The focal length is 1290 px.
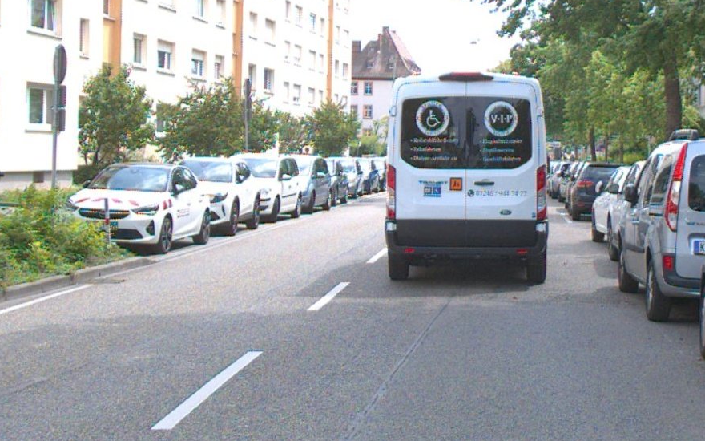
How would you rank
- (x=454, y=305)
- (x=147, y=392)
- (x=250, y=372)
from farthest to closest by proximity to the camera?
(x=454, y=305)
(x=250, y=372)
(x=147, y=392)

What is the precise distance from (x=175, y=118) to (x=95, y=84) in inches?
356

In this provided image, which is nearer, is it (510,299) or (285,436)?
(285,436)

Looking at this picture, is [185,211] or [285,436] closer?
[285,436]

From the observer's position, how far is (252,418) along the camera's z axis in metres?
7.46

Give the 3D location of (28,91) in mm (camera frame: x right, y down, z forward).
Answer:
(-9554, -3639, 38707)

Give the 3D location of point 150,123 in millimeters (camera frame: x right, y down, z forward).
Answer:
(-8713, -4025, 56359)

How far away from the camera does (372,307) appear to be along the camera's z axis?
1318 centimetres

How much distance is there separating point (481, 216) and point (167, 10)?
149 ft

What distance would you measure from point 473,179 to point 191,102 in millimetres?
41661

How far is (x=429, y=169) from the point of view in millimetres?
14992

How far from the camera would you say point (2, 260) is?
49.4 feet

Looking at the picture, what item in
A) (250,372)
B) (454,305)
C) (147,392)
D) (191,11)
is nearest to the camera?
(147,392)

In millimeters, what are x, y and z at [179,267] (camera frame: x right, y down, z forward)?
(-2542, 654, 19270)

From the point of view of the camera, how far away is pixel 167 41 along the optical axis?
58210 mm

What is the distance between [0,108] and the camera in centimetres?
3681

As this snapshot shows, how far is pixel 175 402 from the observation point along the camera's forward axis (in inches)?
317

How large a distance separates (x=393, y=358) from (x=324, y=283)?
6.24 m

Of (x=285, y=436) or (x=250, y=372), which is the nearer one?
(x=285, y=436)

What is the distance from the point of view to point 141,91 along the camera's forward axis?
158 feet

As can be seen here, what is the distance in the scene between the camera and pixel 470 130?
15025 millimetres

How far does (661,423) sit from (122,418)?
10.1 ft

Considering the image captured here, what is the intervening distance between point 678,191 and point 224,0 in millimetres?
56280
